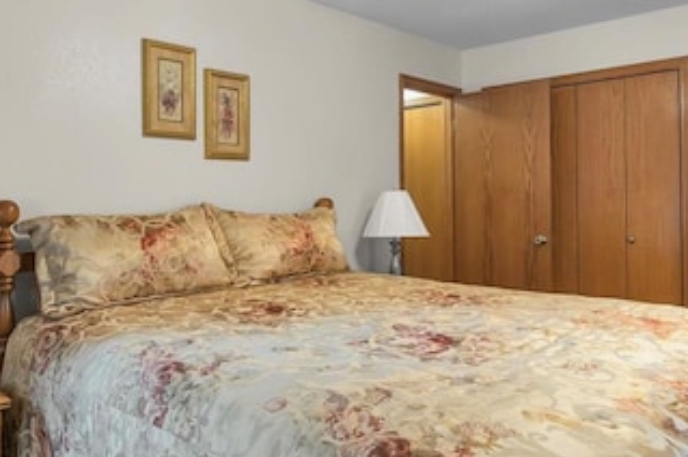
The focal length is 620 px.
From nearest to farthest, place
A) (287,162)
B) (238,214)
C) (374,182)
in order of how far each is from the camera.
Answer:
1. (238,214)
2. (287,162)
3. (374,182)

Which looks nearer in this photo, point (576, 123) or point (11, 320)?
point (11, 320)

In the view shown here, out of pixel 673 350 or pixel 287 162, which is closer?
pixel 673 350

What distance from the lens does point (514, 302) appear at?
2546 millimetres

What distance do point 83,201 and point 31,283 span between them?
0.41m

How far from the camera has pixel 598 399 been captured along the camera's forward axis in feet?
4.42

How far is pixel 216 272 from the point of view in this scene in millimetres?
2703

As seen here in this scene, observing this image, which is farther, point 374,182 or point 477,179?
point 477,179

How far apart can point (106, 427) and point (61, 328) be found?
516 mm

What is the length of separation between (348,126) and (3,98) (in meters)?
2.25

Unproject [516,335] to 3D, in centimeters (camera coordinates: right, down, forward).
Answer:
(49, 31, 195)

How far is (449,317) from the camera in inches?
87.4

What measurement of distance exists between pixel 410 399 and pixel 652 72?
3.75 metres

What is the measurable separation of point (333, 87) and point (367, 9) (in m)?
0.55

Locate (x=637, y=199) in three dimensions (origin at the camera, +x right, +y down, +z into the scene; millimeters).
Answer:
(1912, -218, 4448)

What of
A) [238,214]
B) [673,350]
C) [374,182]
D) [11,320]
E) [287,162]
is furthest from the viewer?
[374,182]

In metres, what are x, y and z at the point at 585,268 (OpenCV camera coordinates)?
(1.65, 0.26, 4.67)

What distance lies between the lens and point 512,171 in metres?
4.86

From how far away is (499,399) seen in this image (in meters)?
1.34

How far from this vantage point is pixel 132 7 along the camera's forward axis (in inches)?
109

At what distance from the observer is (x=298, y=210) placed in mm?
3732

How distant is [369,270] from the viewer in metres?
4.33

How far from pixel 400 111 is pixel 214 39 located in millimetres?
1688
